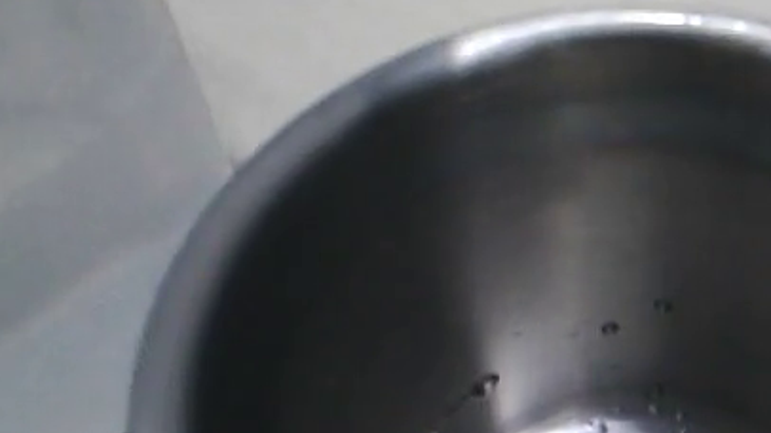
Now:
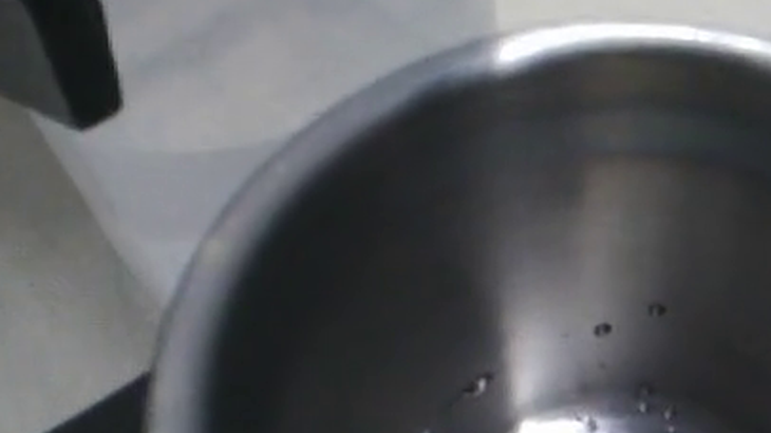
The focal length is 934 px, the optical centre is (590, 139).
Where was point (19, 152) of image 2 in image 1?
out of view
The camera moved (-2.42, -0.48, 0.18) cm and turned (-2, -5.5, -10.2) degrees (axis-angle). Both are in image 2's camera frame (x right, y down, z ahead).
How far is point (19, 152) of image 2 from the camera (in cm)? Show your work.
Same point in image 1: out of view, so can't triangulate
Depth: about 19.7 cm
